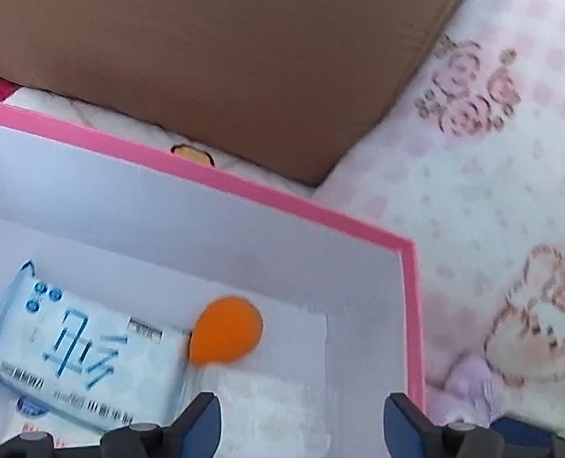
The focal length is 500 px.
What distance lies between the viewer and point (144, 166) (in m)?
0.254

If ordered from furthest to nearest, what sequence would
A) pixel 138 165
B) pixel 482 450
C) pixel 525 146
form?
pixel 525 146 > pixel 138 165 > pixel 482 450

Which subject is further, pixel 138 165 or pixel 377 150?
pixel 377 150

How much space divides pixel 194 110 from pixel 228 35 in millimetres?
67

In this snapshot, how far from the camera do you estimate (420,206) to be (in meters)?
0.325

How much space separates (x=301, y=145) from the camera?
37.9 centimetres

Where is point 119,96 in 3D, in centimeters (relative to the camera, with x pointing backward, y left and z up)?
(-36.0, 12.4, 10.4)

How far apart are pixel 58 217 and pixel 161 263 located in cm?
7.5

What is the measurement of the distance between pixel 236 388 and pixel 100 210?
5.19 inches

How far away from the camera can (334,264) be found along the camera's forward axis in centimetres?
30.6

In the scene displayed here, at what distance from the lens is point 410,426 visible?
10.6cm

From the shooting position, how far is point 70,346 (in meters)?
0.255

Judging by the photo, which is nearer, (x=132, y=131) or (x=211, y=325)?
(x=211, y=325)

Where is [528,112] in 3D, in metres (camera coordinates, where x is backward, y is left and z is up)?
(-0.310, -0.167, 0.085)

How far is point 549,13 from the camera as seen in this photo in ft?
0.950

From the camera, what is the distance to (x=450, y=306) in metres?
0.332

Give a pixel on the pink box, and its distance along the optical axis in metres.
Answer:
[172, 159], 0.250 metres

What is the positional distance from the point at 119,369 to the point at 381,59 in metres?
0.264
